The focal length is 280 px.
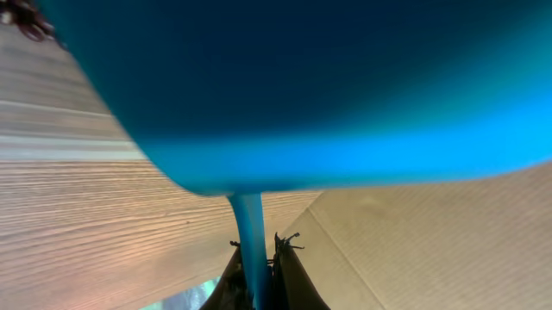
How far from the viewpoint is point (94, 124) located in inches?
6.40

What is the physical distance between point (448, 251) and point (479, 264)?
0.041 meters

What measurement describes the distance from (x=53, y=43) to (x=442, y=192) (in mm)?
503

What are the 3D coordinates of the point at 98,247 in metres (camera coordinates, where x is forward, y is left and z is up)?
(0.252, 0.159, -0.085)

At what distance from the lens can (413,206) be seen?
47.0 cm

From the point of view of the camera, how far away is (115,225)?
242 millimetres

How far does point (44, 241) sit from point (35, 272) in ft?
0.143

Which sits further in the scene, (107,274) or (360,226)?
(360,226)

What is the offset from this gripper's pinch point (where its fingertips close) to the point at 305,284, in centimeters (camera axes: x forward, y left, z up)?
(-3.0, -0.8, 0.5)

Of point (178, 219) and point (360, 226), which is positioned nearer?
point (178, 219)

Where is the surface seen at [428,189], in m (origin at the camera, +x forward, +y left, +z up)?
(0.458, -0.254, -0.059)

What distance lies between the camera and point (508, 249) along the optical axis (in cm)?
40.3

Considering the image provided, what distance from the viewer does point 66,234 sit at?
0.215 metres

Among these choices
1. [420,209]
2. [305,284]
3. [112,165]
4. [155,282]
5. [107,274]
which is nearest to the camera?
[305,284]

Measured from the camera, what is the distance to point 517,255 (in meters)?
0.397

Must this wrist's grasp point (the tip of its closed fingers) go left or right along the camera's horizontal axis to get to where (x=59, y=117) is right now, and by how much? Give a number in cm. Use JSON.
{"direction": "left", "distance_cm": 11.4}

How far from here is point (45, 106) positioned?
13.9 cm

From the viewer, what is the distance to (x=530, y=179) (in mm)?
391

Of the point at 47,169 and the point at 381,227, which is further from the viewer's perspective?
the point at 381,227

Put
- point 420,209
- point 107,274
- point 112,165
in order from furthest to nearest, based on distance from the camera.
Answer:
1. point 420,209
2. point 107,274
3. point 112,165

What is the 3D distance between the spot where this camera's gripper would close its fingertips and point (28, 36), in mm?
134

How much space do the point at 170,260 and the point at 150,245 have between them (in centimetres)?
7.2

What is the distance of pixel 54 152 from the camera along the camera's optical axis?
0.160 meters

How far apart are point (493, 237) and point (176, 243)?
45.2cm

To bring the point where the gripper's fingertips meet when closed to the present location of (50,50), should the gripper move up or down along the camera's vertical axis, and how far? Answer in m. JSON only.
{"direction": "up", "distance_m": 0.081}

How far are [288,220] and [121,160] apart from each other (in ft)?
1.368

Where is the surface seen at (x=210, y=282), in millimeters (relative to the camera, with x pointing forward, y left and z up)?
(562, 128, -260)
